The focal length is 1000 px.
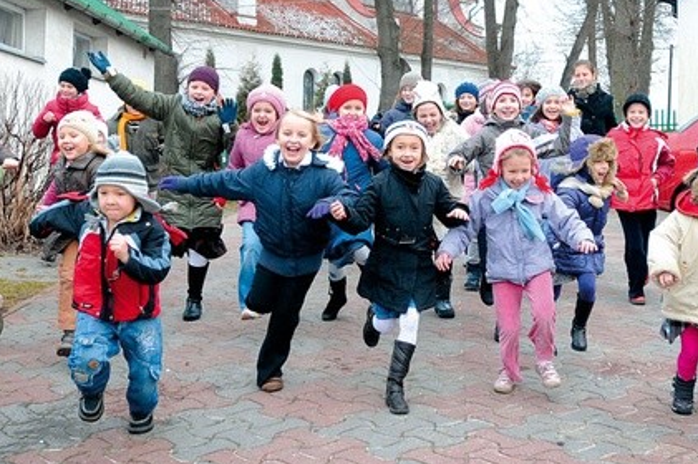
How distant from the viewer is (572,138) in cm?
829

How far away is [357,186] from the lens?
740 centimetres

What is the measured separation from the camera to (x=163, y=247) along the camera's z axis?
483cm

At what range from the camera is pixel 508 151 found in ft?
18.6

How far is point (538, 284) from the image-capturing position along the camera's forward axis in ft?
18.3

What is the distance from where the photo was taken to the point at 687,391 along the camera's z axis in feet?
16.9

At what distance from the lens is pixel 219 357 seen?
655cm

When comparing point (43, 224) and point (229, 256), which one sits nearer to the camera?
point (43, 224)

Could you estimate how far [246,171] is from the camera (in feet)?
18.4

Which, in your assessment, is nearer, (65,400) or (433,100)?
(65,400)

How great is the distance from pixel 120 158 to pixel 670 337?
2.98m

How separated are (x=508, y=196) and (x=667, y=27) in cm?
3320

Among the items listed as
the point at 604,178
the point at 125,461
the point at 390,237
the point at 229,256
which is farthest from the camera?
the point at 229,256

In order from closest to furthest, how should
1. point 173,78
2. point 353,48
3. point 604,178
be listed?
point 604,178 → point 173,78 → point 353,48

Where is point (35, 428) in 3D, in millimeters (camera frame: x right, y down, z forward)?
(-1537, 963, 5016)

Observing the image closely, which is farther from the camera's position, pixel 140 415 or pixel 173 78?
pixel 173 78

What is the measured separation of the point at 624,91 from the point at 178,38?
818 inches

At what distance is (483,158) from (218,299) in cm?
275

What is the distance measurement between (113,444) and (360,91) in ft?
11.7

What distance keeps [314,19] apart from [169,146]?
3378 centimetres

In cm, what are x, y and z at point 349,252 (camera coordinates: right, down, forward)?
(0, 12, 586)

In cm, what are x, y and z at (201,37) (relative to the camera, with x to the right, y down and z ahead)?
(-525, -695, 3552)

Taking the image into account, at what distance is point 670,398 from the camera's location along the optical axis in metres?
5.49
